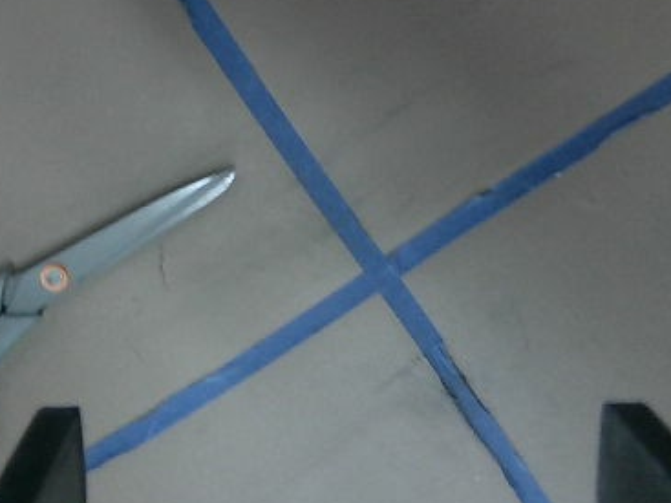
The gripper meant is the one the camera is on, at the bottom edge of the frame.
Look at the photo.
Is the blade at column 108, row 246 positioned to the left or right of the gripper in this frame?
Left.
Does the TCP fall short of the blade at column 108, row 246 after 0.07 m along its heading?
Yes.
